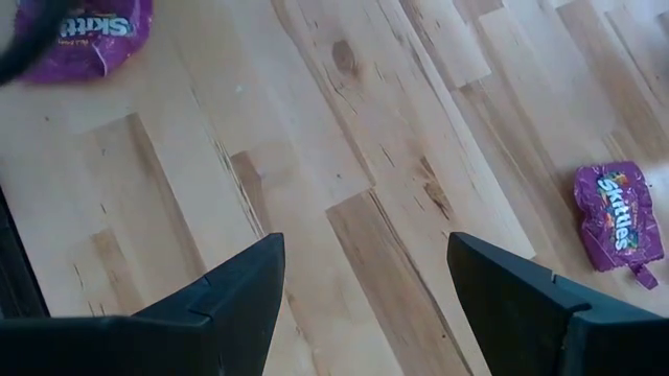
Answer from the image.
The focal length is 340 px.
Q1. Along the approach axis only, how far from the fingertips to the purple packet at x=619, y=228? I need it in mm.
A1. Around 135 mm forward.

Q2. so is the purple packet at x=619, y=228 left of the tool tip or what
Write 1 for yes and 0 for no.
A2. 0

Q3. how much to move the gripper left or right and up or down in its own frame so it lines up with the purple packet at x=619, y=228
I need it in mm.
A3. It's 203 mm right and 63 mm down in the gripper's frame.

